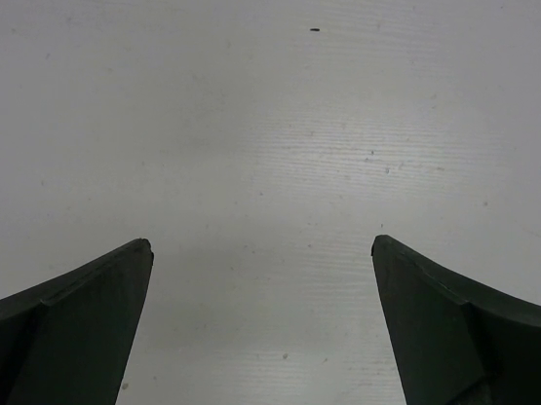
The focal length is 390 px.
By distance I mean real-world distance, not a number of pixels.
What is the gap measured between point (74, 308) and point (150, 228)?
0.216 meters

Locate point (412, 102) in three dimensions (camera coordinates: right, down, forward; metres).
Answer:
(0.115, -0.081, 0.307)

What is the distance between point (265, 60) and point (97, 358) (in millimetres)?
257

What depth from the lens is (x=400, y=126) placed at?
1.006 feet

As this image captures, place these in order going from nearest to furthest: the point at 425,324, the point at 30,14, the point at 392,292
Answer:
the point at 425,324 < the point at 392,292 < the point at 30,14

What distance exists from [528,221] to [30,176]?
401 mm

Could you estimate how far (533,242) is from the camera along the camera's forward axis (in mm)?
309

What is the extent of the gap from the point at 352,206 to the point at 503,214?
124mm

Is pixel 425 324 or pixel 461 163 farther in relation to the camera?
pixel 461 163

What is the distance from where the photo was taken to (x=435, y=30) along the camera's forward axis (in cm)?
30.6

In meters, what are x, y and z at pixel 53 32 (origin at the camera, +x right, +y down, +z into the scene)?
(-0.172, -0.135, 0.302)

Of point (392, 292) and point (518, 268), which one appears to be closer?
point (392, 292)

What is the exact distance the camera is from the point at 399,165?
30.7 cm

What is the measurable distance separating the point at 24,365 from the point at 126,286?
5.0 cm

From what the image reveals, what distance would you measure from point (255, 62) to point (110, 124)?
0.125 m

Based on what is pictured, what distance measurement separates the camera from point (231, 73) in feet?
0.998

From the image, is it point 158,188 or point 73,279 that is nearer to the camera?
point 73,279

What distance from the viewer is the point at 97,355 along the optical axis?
105 millimetres

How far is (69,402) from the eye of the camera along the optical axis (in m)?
0.091

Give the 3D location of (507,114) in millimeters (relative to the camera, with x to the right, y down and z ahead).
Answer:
(193, -72, 308)

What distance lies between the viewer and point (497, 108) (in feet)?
1.009

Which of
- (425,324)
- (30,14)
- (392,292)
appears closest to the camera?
(425,324)

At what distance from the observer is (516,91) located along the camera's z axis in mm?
308
